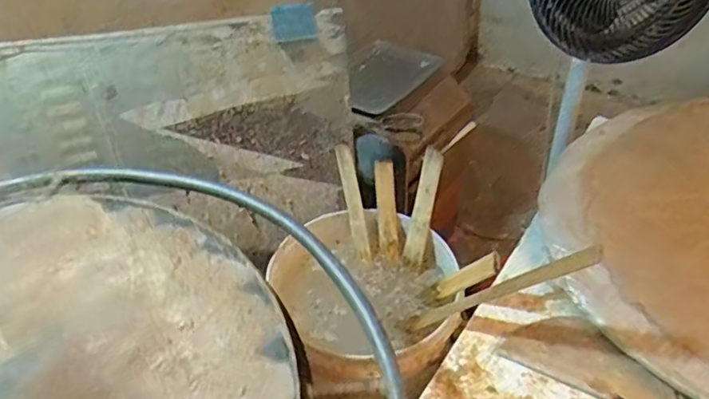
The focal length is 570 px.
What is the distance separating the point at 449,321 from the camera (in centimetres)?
79.4

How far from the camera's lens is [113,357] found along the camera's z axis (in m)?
0.536

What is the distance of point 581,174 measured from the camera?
0.911 m

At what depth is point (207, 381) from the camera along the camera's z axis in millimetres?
516

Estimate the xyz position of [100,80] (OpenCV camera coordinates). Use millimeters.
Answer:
(-402, -189, 910)

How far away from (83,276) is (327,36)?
20.85 inches

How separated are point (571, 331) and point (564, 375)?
0.065 metres

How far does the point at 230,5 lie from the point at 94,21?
1.205ft

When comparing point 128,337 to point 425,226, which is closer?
point 128,337

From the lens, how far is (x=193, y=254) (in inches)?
25.09

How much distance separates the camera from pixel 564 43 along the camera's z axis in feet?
3.255

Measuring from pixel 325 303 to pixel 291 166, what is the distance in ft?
0.959

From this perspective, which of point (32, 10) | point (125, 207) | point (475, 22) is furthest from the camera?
point (475, 22)

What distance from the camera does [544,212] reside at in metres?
0.877

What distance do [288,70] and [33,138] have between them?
423mm

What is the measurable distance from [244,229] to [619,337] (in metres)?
0.669

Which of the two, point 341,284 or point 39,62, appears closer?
point 341,284

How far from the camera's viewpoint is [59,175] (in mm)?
813

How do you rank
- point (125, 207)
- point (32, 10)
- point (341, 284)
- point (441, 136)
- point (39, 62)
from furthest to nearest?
point (441, 136) → point (32, 10) → point (39, 62) → point (125, 207) → point (341, 284)

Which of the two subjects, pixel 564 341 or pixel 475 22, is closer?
pixel 564 341

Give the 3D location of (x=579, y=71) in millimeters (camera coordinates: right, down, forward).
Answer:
(418, -238, 1069)

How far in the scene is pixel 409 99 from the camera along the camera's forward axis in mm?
1476

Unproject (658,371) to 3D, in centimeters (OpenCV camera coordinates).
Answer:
(36.8, 20.8, 69.5)
